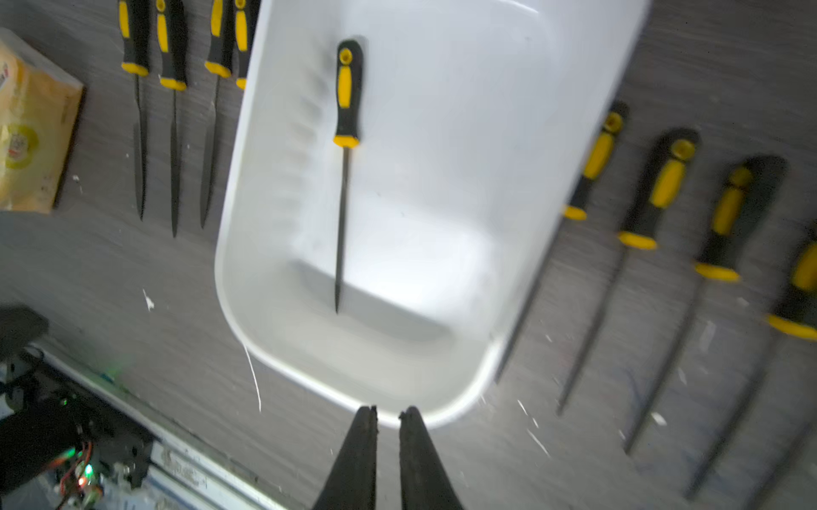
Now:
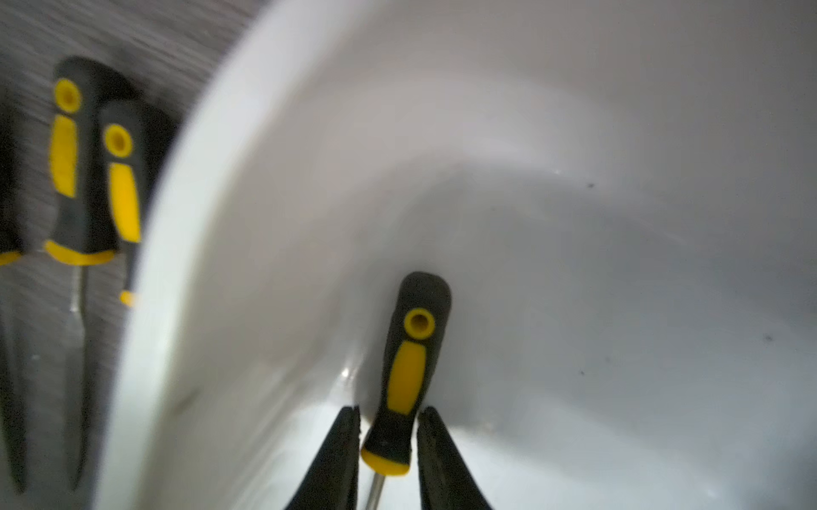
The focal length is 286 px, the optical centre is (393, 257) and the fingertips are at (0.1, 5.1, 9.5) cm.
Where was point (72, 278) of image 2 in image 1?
[213, 85]
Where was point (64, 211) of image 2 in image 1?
[213, 45]
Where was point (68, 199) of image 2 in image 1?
[216, 38]
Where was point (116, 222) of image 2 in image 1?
[236, 45]
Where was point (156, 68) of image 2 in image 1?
out of view
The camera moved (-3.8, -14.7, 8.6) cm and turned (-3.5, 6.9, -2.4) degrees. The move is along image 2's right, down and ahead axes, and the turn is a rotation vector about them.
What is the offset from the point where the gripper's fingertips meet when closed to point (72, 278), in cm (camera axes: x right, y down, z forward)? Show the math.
Same point in image 1: (213, 85)
Lens distortion: small, but non-square pixels can throw off triangulation
Depth by eye: about 10.9 cm
Right of the camera = (x - centre x) * depth / focal length = (72 - 393) * 10.9 / 286 = -12.2 cm
Down from the camera = (y - centre y) * depth / focal length = (278 - 257) * 10.9 / 286 = 0.8 cm
From the fingertips = (right, down, depth) - fingertips = (-12.2, 0.8, 10.9) - (0.1, 5.1, 9.5) = (-12.3, -4.3, 1.4) cm
If I closed now, would that point be between the fingertips? no
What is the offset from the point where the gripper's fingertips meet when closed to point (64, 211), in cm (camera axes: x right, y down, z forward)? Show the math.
Same point in image 1: (213, 45)
Lens distortion: small, but non-square pixels can throw off triangulation
Depth by eye: about 9.4 cm
Right of the camera = (x - centre x) * depth / focal length = (64 - 393) * 9.4 / 286 = -10.8 cm
Down from the camera = (y - centre y) * depth / focal length = (211 - 257) * 9.4 / 286 = -1.5 cm
From the fingertips = (right, down, depth) - fingertips = (-10.8, -1.5, 9.4) - (0.1, 5.1, 9.5) = (-10.9, -6.6, -0.1) cm
If I closed now, would that point be between the fingertips? no
